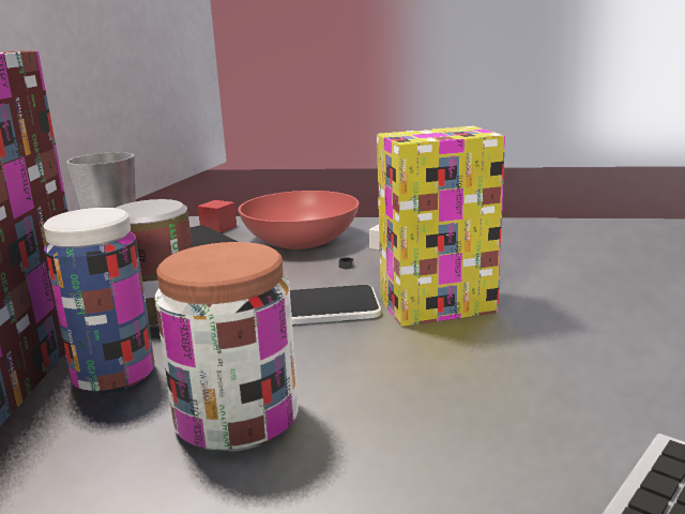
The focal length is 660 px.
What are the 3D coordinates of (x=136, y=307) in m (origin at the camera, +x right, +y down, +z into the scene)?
(-0.160, 0.040, 0.512)

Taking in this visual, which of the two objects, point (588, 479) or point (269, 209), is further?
point (269, 209)

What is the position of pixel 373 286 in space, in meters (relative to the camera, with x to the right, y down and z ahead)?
(0.033, 0.032, 0.708)

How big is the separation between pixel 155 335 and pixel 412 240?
0.254m

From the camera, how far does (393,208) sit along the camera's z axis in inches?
23.24

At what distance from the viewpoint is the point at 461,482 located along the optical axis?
1.316 ft

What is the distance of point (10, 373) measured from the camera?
49.4 centimetres

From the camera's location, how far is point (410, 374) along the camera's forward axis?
1.731ft

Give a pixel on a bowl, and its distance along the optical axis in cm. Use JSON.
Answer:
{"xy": [299, 211], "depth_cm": 92.2}

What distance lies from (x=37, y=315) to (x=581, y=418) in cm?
42.9

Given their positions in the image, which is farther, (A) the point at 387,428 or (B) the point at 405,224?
(B) the point at 405,224

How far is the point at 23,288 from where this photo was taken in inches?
20.36

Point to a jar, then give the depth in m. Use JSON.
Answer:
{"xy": [227, 345], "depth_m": 0.408}

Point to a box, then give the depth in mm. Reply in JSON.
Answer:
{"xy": [440, 223], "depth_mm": 586}

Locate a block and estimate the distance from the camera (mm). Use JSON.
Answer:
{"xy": [217, 215], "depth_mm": 908}

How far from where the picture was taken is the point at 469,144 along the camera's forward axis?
1.868 ft

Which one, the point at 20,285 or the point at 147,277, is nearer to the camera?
the point at 20,285

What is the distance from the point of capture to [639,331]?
1.909 ft

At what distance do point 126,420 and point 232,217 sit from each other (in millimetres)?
486

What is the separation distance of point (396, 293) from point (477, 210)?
10.6 cm

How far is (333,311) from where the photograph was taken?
0.631 metres
